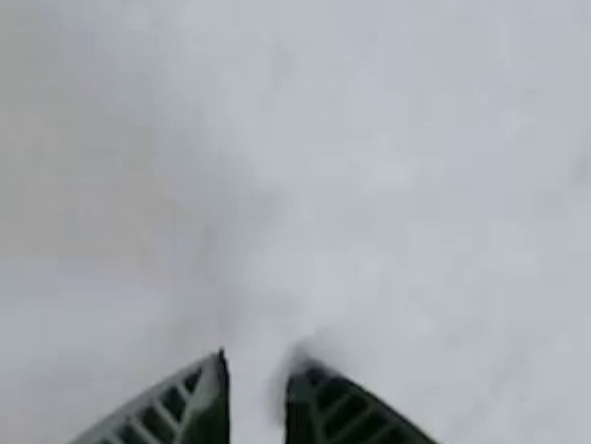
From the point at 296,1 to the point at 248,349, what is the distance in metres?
0.06

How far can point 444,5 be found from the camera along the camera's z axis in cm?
14.4

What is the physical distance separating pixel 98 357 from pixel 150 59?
0.162ft

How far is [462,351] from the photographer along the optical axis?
0.15m

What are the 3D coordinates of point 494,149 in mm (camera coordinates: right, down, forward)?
(32, -12, 147)

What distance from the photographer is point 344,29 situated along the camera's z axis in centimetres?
14.3

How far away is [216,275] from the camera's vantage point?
147 mm

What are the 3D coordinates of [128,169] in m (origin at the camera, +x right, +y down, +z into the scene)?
(-0.027, -0.009, 0.144)

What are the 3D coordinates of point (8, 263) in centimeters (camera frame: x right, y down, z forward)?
(-4.6, 0.7, 14.5)

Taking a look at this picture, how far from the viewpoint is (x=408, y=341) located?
15.0 centimetres

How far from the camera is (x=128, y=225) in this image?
14.6 centimetres

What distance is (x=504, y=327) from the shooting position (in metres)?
0.15

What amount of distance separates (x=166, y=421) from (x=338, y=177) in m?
0.05

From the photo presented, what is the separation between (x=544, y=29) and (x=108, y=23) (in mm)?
69

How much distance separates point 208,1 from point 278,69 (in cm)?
1.5

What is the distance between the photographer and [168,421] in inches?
4.46

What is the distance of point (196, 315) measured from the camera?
0.486ft

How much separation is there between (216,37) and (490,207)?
5.2 cm
